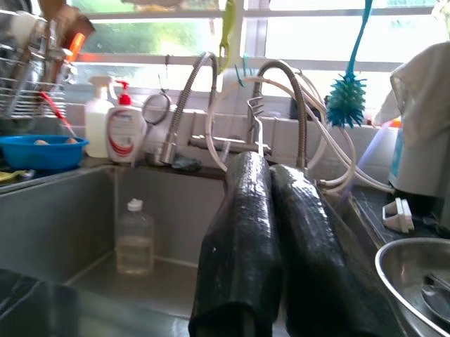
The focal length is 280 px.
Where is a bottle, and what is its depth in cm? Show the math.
Location: (135, 226)
Endpoints: (117, 236), (152, 236)
Size in pixels = 152 - 117 = 35 px
Physical size ≈ 7.8 cm
Distance = focal length × physical size / size in pixels = 280 × 7.8 / 35 = 62.4 cm
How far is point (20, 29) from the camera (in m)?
0.63
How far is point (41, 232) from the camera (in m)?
0.49
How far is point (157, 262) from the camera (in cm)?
66.9
